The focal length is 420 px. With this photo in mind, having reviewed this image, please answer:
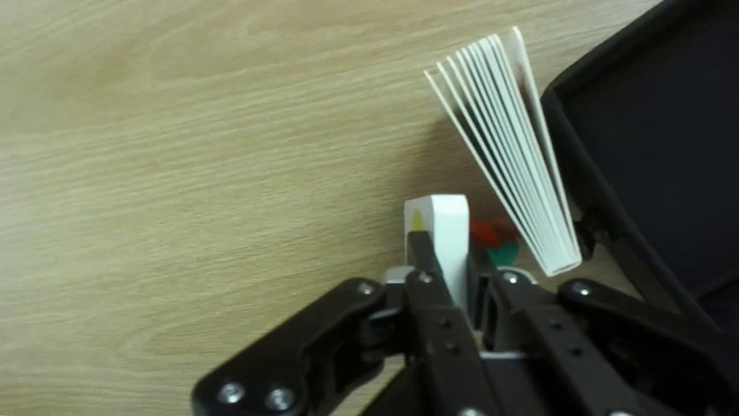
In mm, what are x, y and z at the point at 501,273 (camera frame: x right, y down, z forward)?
(41, 20, 131)

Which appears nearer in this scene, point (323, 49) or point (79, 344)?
point (323, 49)

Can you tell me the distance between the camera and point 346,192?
0.897ft

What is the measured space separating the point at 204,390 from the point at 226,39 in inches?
10.35

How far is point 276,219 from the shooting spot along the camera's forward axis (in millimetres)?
286

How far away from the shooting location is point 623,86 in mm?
228

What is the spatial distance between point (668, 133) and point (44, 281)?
44.0 cm

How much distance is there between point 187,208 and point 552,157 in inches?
9.72

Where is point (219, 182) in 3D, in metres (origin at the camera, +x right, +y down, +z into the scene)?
(-0.105, -0.019, 0.295)

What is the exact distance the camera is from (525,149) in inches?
6.02

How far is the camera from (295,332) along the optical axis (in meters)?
0.101

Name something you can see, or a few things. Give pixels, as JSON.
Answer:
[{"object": "red toy", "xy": [485, 231]}]

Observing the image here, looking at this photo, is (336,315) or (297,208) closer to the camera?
(336,315)

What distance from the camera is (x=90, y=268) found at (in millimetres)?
324

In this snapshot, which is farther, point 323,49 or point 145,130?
point 145,130

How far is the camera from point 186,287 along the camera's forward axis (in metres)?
0.306

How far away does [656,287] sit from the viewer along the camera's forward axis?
7.47 inches

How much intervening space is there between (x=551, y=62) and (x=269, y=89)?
175 millimetres
